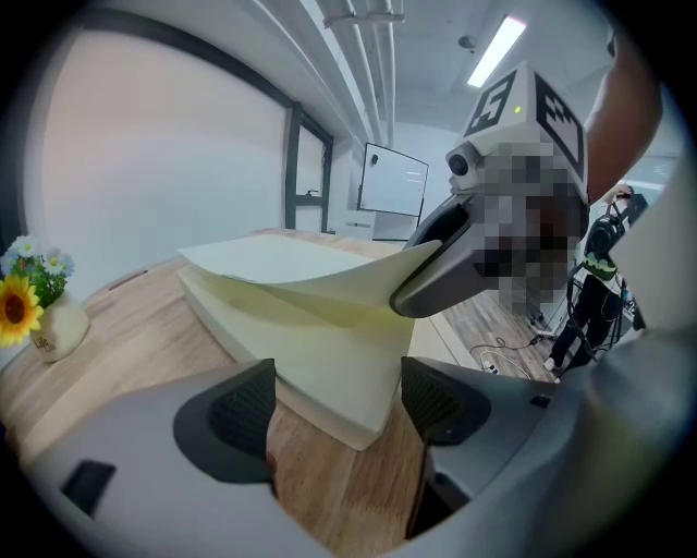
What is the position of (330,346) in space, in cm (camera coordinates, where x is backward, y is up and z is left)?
(-10.3, -4.3, 0.9)

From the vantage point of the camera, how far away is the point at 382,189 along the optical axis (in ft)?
6.77

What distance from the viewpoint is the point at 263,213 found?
114.1 cm

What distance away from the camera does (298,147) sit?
1.27m

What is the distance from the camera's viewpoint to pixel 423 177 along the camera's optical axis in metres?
2.21

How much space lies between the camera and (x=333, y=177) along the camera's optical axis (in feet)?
6.46

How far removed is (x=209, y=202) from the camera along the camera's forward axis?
689mm

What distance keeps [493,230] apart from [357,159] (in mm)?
2654

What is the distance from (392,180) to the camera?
2.05m

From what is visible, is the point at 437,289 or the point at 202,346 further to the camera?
the point at 202,346

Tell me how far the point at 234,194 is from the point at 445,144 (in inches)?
134.15

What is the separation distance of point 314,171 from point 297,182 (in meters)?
0.39

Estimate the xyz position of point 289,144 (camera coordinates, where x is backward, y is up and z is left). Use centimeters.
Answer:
(-110.5, 116.9, 47.3)

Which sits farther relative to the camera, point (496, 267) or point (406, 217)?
point (406, 217)

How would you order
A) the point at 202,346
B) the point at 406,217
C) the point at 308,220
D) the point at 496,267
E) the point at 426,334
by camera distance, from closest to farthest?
the point at 496,267, the point at 202,346, the point at 426,334, the point at 308,220, the point at 406,217

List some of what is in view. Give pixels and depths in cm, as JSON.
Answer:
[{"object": "pale box", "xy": [316, 348], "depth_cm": 10.1}]

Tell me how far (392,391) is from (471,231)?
104mm

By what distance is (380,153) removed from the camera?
5.932 feet
